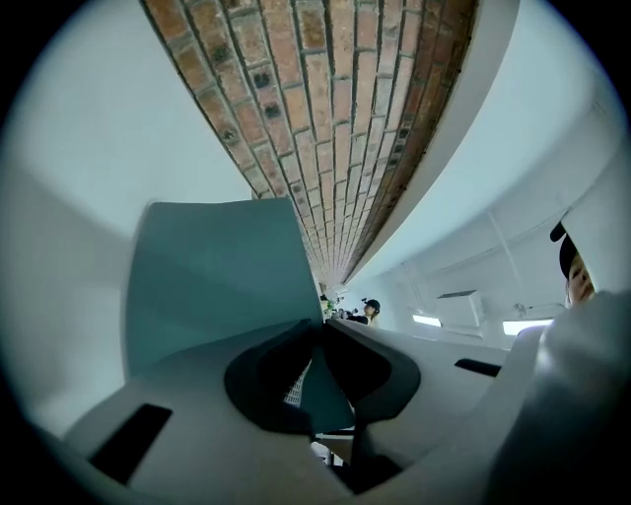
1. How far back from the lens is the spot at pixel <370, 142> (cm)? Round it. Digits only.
42
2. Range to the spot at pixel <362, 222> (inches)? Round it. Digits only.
39
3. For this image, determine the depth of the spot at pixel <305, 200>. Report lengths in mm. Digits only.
621
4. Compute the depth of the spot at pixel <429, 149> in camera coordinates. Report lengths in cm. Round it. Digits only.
44
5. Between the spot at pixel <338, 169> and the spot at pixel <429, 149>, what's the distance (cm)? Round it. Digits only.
38
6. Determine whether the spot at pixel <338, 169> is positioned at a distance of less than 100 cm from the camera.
yep
